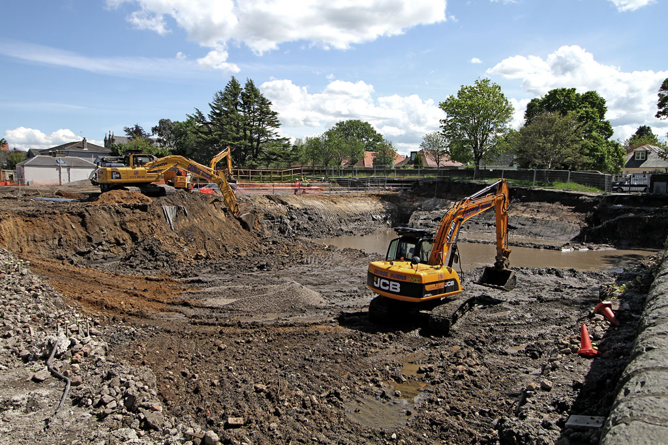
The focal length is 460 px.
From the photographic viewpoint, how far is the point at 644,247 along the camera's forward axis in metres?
24.9

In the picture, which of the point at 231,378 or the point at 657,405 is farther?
the point at 231,378

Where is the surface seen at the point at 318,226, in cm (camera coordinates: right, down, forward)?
(-99, 25, 2955)

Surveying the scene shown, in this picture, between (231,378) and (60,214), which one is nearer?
(231,378)

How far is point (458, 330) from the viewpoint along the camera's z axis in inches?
418

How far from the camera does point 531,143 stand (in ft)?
125

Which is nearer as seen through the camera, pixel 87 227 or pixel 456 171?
pixel 87 227

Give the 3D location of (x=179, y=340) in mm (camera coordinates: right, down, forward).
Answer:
(-3256, 2492, 9625)

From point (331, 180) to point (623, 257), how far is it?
2487cm

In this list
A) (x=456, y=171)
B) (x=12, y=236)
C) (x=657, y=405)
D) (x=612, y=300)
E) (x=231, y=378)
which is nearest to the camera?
(x=657, y=405)

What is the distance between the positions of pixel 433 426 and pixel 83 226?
1551 centimetres

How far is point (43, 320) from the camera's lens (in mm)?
8688

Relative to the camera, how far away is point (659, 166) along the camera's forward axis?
49.6 m

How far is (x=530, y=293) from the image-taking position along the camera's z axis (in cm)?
1432

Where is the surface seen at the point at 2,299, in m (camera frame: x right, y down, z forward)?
(-6.50, 1.51, 8.95)

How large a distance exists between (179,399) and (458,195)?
1356 inches

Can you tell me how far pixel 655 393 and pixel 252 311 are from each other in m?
9.37

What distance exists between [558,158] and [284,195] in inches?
912

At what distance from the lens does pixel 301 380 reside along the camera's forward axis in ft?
25.8

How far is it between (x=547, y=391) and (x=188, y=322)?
26.4 ft

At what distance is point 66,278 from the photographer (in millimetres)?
13078

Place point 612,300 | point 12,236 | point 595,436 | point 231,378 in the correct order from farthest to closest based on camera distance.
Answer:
point 12,236 → point 612,300 → point 231,378 → point 595,436

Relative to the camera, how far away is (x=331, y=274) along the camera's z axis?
17.3 meters
